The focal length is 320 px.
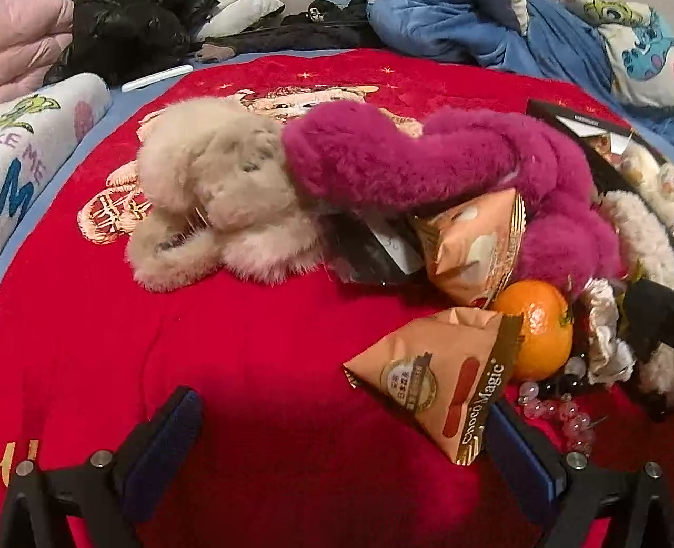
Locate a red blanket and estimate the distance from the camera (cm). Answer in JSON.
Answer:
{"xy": [243, 356], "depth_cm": 11.3}

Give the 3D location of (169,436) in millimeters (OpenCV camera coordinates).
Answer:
(-49, 46, 76)

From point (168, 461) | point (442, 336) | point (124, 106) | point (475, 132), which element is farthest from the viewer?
point (124, 106)

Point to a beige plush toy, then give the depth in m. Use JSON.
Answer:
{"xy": [211, 187], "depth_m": 0.112}

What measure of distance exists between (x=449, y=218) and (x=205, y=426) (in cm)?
11.4

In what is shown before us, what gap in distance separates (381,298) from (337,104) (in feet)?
0.258

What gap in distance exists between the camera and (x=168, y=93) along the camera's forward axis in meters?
0.386

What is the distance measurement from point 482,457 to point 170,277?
143 mm

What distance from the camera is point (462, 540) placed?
6.9 centimetres

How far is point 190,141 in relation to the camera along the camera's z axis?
0.107 metres

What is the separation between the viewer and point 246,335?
0.392ft

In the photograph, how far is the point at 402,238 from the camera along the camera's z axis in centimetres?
13.3

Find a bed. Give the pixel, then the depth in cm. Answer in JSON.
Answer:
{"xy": [139, 97], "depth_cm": 44.7}

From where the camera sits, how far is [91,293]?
0.421ft

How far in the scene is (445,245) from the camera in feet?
0.339

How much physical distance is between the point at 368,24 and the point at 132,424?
979 mm

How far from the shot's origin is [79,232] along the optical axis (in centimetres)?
16.2

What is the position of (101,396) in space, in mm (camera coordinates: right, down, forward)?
(-93, 46, 95)

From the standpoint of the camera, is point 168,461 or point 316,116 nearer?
point 168,461

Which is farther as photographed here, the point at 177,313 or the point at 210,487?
the point at 177,313

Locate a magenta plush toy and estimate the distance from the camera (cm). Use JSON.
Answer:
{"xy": [421, 166], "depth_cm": 11.0}
